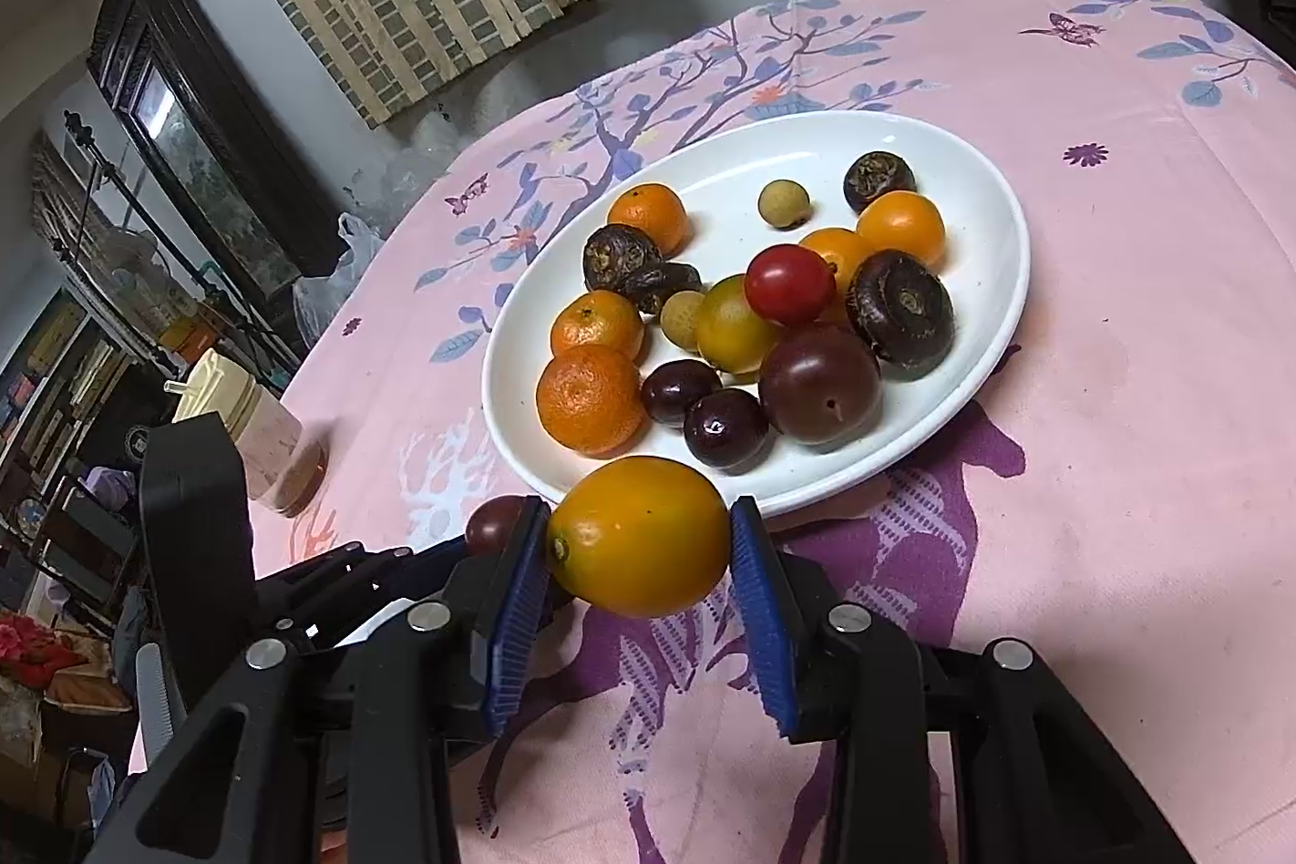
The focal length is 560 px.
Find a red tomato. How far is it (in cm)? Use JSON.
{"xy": [786, 282], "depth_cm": 17.8}
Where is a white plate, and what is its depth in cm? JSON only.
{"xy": [721, 175], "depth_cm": 32.5}
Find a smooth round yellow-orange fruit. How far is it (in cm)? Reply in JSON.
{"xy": [640, 532], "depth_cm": 10.8}
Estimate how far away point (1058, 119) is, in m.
0.230
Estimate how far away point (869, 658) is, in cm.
6.7
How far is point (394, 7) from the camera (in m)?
0.945
